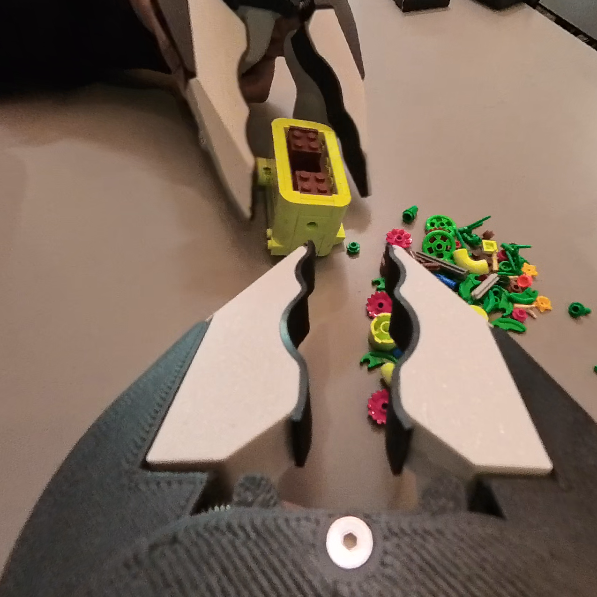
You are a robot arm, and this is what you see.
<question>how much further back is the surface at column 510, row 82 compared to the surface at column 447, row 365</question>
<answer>About 216 mm.</answer>
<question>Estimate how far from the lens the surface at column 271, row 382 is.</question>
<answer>About 80 mm.</answer>
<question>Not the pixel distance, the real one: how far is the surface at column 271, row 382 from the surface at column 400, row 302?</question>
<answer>About 41 mm.</answer>
